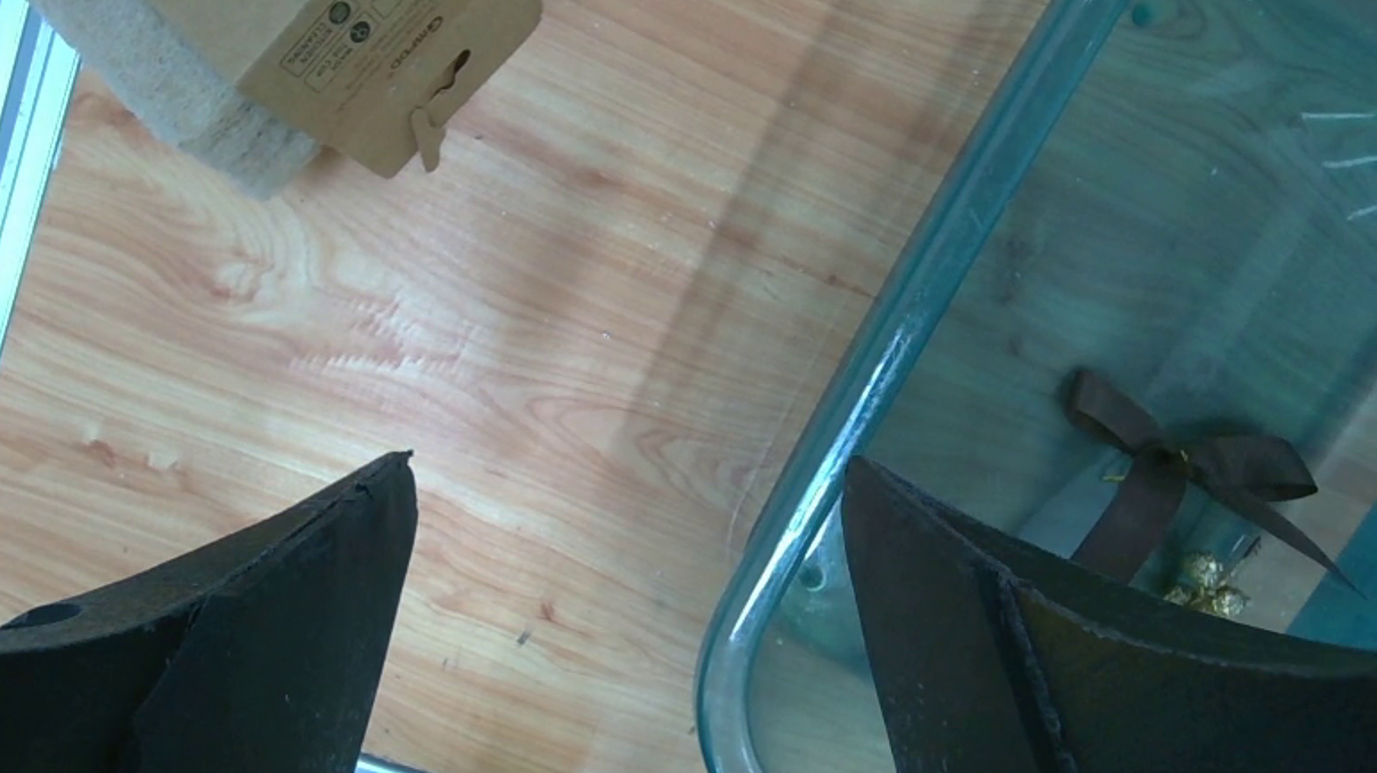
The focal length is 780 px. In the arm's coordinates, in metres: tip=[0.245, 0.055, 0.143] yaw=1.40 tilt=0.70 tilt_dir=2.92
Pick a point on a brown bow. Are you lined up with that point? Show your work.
Brown bow: at (1247, 470)
Where the gripper would land if it went straight down: (609, 353)
Offset right in the image ≈ 0.242 m
Offset up in the image ≈ -0.040 m
Image right, in the arm's axes = (cos(yaw), sin(yaw)) = (cos(1.40), sin(1.40)) = (0.170, 0.985)
Image up, in the arm's axes = (-sin(yaw), cos(yaw)) = (-0.985, 0.170)
Move = offset right · image right + offset up · image up = 0.242 · (0.170, 0.985) + (-0.040) · (-0.985, 0.170) = (0.081, 0.232) m
New position = tip + move = (0.245, 0.055) + (0.081, 0.232) = (0.326, 0.287) m
Length of the move = √(0.081² + 0.232²) = 0.246 m
Lined up (within 0.02 m)? 0.246 ≥ 0.02, so no
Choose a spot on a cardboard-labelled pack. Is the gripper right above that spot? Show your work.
Cardboard-labelled pack: at (359, 33)
Where the gripper would land if it went straight down: (609, 353)
Offset right in the image ≈ -0.067 m
Offset up in the image ≈ 0.093 m
Image right, in the arm's axes = (cos(yaw), sin(yaw)) = (cos(1.40), sin(1.40)) = (0.170, 0.985)
Image up, in the arm's axes = (-sin(yaw), cos(yaw)) = (-0.985, 0.170)
Move = offset right · image right + offset up · image up = -0.067 · (0.170, 0.985) + 0.093 · (-0.985, 0.170) = (-0.103, -0.050) m
New position = tip + move = (0.245, 0.055) + (-0.103, -0.050) = (0.142, 0.005) m
Length of the move = √((-0.103)² + (-0.050)²) = 0.114 m
Lined up (within 0.02 m)? 0.114 ≥ 0.02, so no
